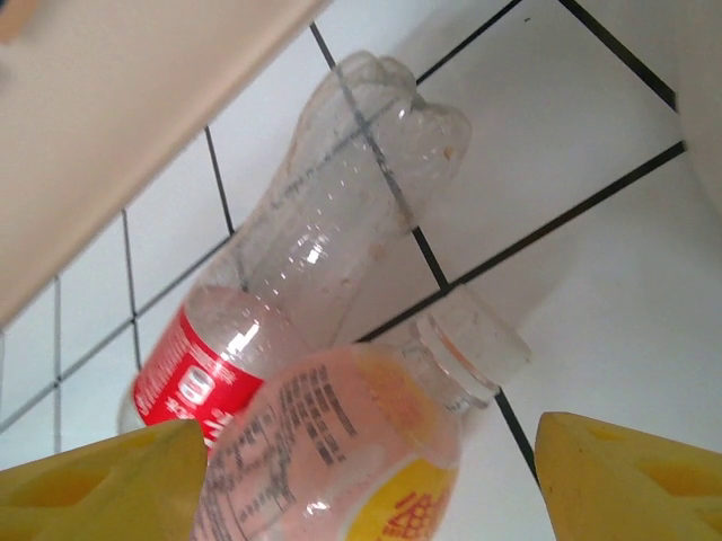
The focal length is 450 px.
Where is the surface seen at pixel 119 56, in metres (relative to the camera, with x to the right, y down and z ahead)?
(-0.160, -0.145, 0.292)

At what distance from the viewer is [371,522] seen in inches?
4.47

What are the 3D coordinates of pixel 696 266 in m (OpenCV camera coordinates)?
(0.102, -0.003, 0.134)

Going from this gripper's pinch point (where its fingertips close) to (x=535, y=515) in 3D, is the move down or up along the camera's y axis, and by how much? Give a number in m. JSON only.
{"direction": "down", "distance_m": 0.042}

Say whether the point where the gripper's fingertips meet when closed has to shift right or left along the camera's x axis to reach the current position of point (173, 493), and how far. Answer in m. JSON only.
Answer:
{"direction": "left", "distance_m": 0.035}

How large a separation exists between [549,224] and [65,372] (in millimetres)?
349

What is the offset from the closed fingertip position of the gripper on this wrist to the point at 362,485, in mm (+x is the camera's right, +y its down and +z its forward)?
(-2, 19, 19)

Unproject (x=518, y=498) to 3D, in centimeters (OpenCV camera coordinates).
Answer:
(5.1, 7.3, 14.4)

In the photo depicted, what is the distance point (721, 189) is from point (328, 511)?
0.149 metres

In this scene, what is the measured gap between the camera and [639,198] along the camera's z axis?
0.147m

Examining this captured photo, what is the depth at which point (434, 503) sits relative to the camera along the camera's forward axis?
0.121 m

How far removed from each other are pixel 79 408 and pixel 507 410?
29.5 centimetres

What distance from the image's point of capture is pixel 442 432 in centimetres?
12.1

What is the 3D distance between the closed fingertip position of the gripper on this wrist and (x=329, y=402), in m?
0.029

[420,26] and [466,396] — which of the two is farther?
[420,26]

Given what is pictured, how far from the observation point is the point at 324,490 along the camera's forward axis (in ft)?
0.371

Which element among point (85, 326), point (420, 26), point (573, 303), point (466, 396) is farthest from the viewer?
point (85, 326)

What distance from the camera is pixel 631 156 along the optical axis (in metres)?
0.152

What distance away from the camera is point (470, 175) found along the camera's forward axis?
0.185 m

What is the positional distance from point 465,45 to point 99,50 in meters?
0.235

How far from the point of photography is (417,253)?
189 mm

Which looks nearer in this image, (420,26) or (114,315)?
(420,26)

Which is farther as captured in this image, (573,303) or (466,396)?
(573,303)

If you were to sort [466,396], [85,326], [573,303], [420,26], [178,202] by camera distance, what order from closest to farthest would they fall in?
[466,396]
[573,303]
[420,26]
[178,202]
[85,326]

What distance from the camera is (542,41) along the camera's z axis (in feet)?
0.598

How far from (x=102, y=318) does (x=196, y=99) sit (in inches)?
6.96

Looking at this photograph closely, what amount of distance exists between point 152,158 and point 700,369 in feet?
1.225
